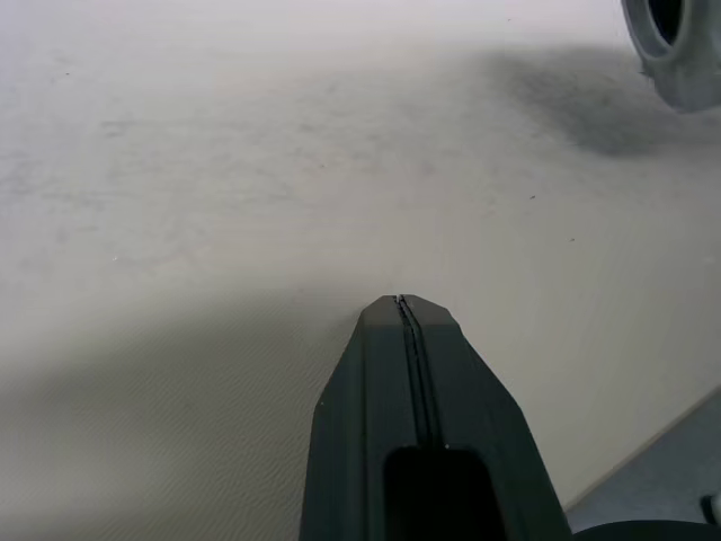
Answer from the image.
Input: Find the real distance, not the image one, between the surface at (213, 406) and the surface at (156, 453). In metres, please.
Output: approx. 0.013 metres
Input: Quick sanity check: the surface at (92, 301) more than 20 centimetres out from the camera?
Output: no
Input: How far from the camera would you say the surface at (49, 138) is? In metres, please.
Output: approx. 0.141 metres
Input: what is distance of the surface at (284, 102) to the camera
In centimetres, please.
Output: approx. 17.0 centimetres
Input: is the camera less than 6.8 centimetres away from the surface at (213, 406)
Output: no
